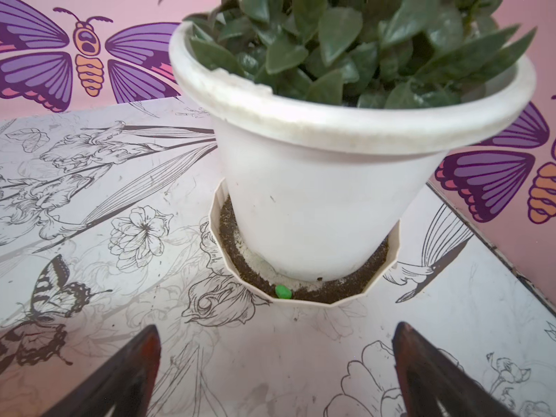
Determine whether the surface at <302, 249> is positioned at a distance of less than 0.4 metres from the camera. Reply YES or NO.
YES
Can you tell how far the surface at <358, 109> is from the camera? In meters, please.
It's about 0.070 metres away.
Who is nearer to the camera, the surface at <182, 267> or the surface at <330, 304>?
Should be the surface at <330, 304>.
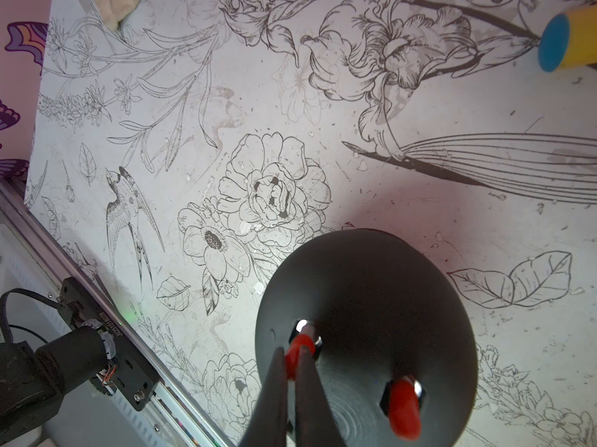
Determine whether the surface at <305, 82> is positioned at a distance of less than 0.27 metres from the camera. Reply YES or NO.
YES
Can you tell how far the surface at <346, 200> is from the camera? In meters, please.
It's about 0.203 metres away.
Who is nearer to the camera, the surface at <437, 403> or the surface at <584, 373>?
Should be the surface at <437, 403>.
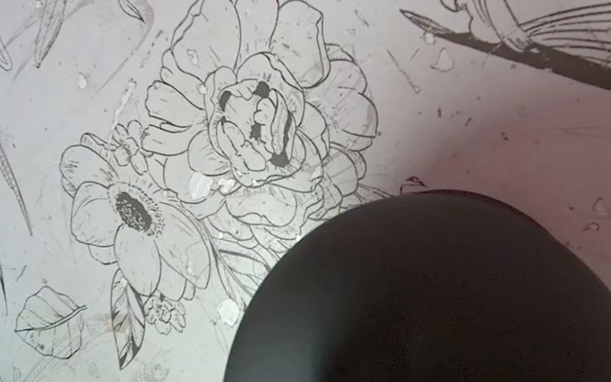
Determine whether the surface at <511, 44> is positioned at a distance of less than 0.44 metres from the camera. Reply YES or NO.
YES
Can you tell how far the surface at <433, 330> is from the camera? In meters, please.
It's about 0.109 metres away.
Who is nearer to the camera, the surface at <511, 205> or the surface at <7, 234>?
Should be the surface at <511, 205>.
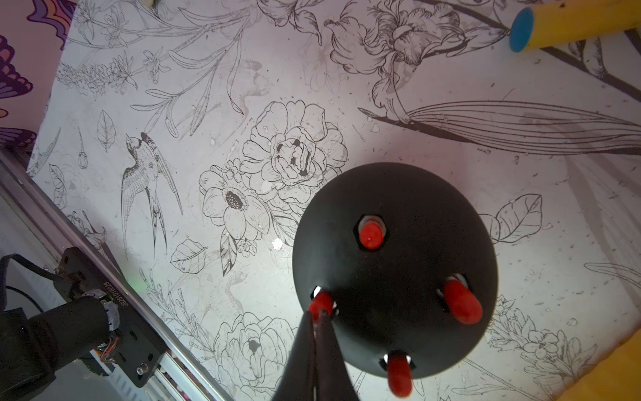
Determine whether the surface at <159, 256> is positioned at a distance of less than 0.2 metres from the camera. Reply YES or NO.
NO
Can you tell how far the surface at <102, 17> is from the camera? In meters, please.
It's about 0.283 metres away.
Who is nearer to the camera, the surface at <53, 133> or the surface at <233, 323>?
Should be the surface at <233, 323>.
